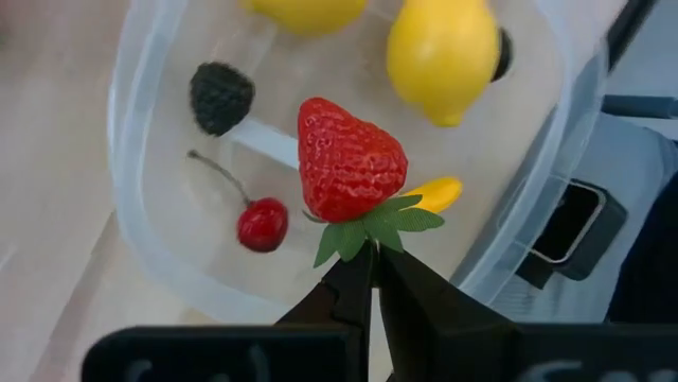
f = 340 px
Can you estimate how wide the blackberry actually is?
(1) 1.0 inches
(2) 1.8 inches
1
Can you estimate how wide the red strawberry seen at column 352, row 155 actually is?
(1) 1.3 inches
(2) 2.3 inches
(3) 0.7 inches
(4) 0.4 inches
1
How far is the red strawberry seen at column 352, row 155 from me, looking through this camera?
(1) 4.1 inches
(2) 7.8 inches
1
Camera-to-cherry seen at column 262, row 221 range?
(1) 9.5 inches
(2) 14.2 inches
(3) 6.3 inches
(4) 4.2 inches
3
